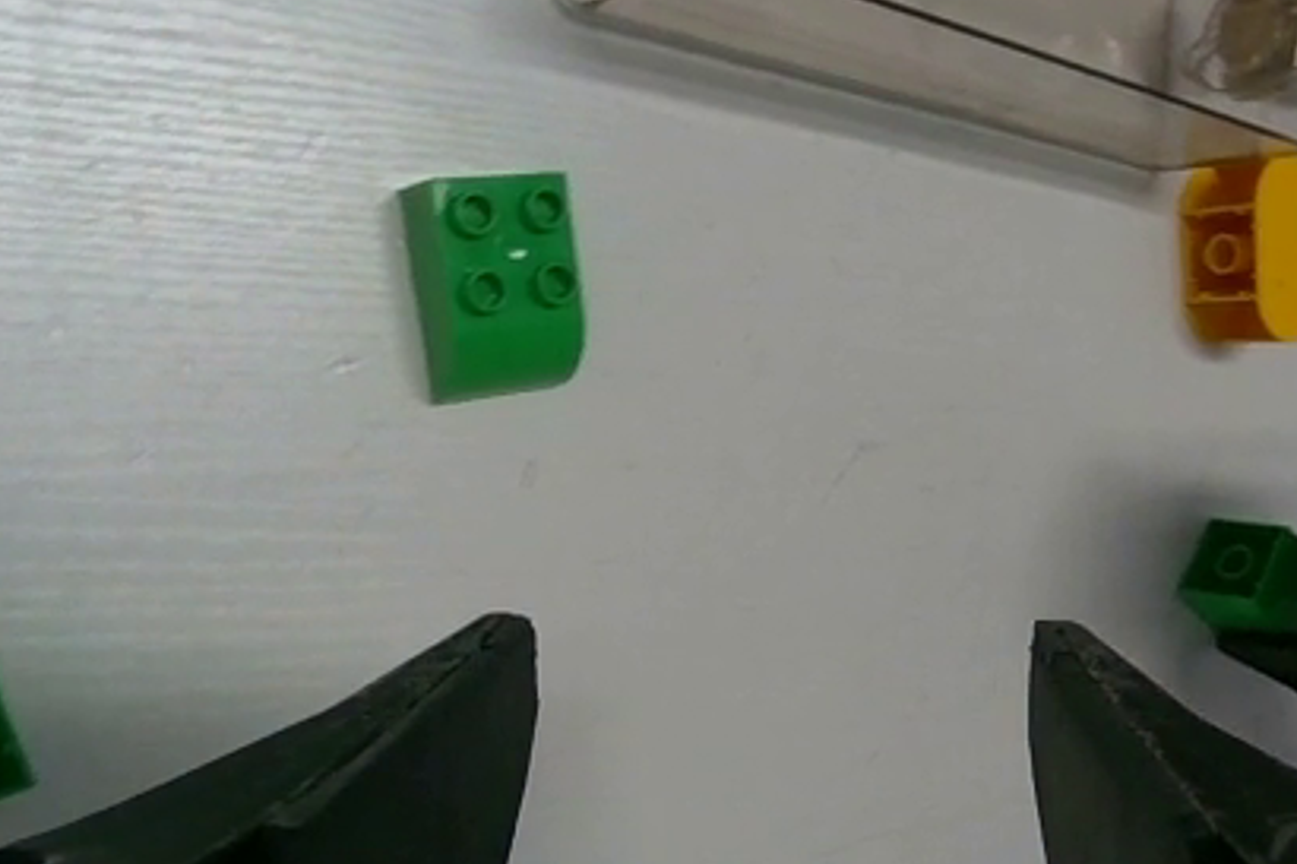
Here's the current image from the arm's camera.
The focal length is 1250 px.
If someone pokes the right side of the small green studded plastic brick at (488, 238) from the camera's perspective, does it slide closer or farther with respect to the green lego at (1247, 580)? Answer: farther
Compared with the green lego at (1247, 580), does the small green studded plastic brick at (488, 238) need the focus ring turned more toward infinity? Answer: no
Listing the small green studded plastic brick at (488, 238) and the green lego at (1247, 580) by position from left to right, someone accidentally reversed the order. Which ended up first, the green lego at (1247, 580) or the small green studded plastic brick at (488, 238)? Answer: the green lego
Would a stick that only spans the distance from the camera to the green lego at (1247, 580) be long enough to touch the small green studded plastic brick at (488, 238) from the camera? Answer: yes
